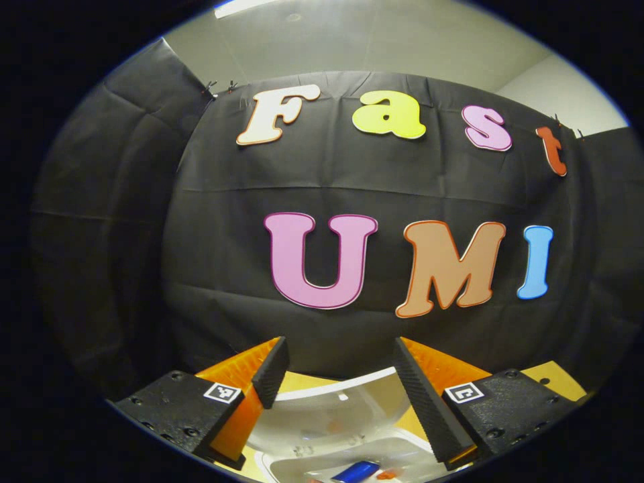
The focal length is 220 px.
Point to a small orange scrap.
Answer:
(386, 475)

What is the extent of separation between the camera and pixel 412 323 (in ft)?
1.633

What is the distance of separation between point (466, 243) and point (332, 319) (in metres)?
0.428

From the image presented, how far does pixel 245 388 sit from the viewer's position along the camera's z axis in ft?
0.246

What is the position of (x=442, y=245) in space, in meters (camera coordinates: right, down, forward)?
(0.296, 0.010, 0.464)

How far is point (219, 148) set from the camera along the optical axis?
0.607 metres

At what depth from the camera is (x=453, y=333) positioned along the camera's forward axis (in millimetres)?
480

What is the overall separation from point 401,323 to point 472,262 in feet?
0.879

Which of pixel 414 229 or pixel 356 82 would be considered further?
pixel 356 82

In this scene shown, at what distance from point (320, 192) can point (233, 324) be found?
530 mm

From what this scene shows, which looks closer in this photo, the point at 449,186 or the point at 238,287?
the point at 449,186

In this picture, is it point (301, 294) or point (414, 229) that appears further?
point (301, 294)

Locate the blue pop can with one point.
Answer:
(355, 471)

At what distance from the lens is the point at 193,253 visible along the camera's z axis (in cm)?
60.5

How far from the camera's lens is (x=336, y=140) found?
541mm

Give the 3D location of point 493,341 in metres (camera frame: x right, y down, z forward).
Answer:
(0.547, 0.376, 0.448)

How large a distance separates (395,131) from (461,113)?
274 millimetres

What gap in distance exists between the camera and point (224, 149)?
1.979 feet

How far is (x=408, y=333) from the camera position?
0.502m
